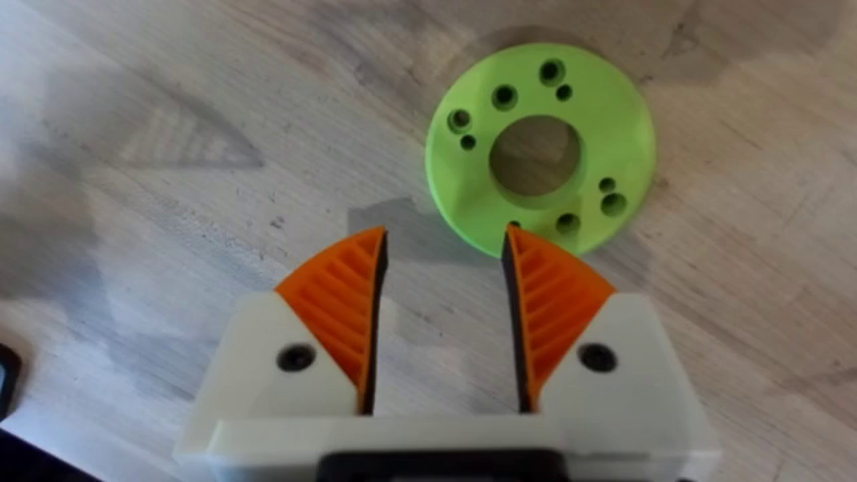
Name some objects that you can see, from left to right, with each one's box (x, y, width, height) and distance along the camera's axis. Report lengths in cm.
black plastic part: [0, 344, 21, 76], 30.0 cm
green plastic disc: [426, 44, 229, 213], 18.8 cm

